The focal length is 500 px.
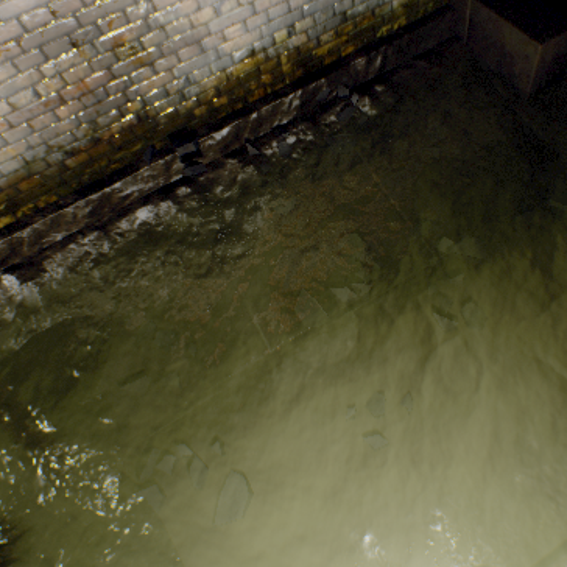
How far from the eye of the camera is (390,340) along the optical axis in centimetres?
329

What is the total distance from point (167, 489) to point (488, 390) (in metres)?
1.98

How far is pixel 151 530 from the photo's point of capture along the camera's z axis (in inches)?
121

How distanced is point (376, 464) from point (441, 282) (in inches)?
47.5

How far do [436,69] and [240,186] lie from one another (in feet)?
5.89

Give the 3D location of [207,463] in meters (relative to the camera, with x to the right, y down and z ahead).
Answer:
(-0.43, 1.03, 3.24)

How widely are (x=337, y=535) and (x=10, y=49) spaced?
3070mm

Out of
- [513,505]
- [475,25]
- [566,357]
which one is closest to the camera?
[513,505]

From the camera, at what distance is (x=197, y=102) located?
3.27 meters

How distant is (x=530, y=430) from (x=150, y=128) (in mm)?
2978

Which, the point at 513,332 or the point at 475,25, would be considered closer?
the point at 513,332

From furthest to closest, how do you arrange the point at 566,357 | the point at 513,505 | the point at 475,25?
the point at 475,25 → the point at 566,357 → the point at 513,505

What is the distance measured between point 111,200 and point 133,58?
41.1 inches

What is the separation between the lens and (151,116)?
320 centimetres

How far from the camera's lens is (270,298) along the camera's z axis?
3.44 m

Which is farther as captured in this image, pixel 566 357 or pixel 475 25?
pixel 475 25

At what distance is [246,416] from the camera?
3.30 meters

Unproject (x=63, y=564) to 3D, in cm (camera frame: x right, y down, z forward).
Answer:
(-112, 141, 297)

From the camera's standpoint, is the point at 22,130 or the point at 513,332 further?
the point at 513,332

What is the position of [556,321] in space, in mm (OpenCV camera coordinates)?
(1729, 229, 3094)

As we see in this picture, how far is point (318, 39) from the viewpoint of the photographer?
3.27m

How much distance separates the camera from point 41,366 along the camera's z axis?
335 centimetres

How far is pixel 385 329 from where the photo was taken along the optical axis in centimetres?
332
